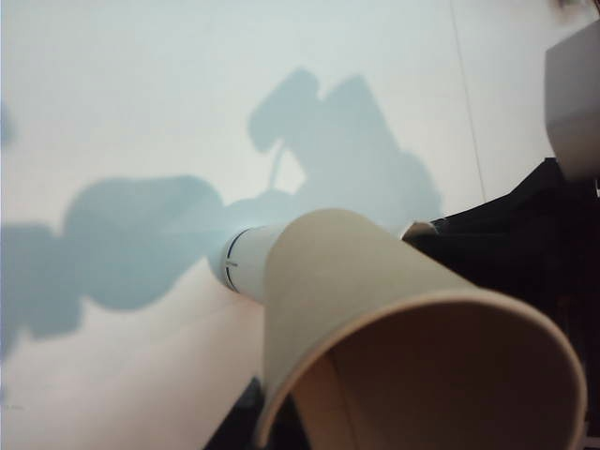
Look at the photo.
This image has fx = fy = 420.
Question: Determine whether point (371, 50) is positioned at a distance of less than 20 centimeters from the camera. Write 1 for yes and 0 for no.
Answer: 0

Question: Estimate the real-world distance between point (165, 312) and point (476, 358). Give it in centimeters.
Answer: ~22.5 centimeters

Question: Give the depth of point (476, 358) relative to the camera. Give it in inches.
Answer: ~5.0 inches

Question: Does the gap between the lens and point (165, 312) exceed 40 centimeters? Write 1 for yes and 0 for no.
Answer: 0

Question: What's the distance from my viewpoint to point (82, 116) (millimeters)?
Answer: ~264 millimeters

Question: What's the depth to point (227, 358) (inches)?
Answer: ~12.7 inches

